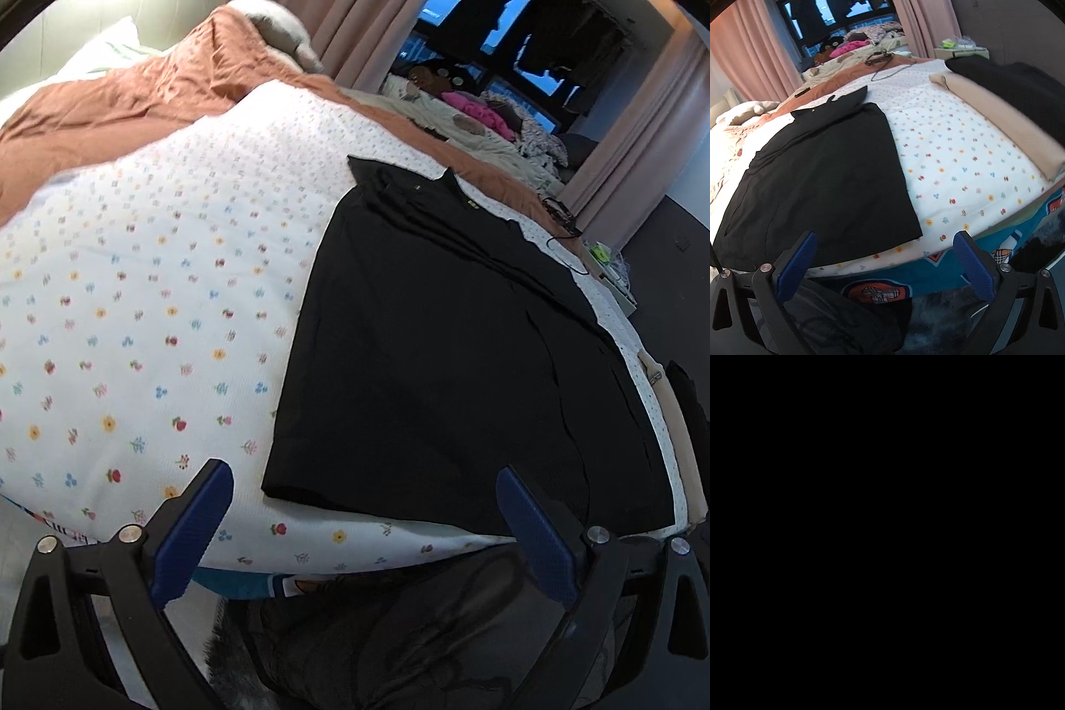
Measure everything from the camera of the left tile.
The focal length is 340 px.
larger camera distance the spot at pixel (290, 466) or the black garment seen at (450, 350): The black garment seen at (450, 350).
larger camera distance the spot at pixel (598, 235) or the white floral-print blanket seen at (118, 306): The spot at pixel (598, 235).
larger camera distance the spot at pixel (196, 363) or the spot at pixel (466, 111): The spot at pixel (466, 111).
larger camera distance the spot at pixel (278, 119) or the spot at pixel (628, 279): The spot at pixel (628, 279).
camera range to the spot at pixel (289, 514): 14.1 centimeters.
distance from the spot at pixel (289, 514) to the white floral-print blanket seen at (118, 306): 15.7 centimeters.
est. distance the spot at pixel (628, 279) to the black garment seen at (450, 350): 204.2 centimeters.
